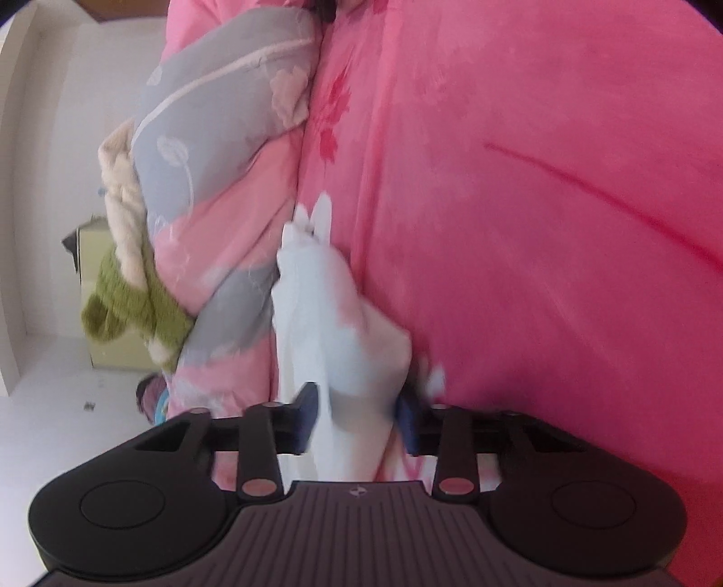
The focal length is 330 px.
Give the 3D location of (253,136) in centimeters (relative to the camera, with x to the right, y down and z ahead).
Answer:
(-13.4, -22.1, 37.9)

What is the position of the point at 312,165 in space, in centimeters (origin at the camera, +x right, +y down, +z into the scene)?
(-5.6, -17.3, 38.3)

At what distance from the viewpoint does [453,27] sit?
12.1cm

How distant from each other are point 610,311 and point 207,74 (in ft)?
1.568

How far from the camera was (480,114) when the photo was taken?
11.1 centimetres

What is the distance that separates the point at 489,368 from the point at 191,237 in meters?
0.416

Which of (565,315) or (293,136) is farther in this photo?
(293,136)

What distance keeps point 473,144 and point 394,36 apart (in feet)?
0.497

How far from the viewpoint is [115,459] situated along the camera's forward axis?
0.054 metres

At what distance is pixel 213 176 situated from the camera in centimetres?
37.6

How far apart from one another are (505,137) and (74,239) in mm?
2489

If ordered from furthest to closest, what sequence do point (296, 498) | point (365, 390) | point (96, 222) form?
point (96, 222) > point (365, 390) > point (296, 498)

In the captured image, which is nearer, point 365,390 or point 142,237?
point 365,390

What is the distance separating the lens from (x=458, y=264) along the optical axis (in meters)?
0.124

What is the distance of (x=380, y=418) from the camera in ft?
0.427

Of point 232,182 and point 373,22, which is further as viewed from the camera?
point 232,182

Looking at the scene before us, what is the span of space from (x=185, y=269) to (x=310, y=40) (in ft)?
1.231

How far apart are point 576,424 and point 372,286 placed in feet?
0.478

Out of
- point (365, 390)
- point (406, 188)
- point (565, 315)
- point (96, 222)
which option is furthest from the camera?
point (96, 222)

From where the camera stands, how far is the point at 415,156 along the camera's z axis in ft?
0.519

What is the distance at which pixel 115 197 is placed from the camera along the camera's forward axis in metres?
0.433

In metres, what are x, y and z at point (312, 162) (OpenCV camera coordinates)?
(-0.056, -0.178, 0.383)

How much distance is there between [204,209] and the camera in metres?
0.393
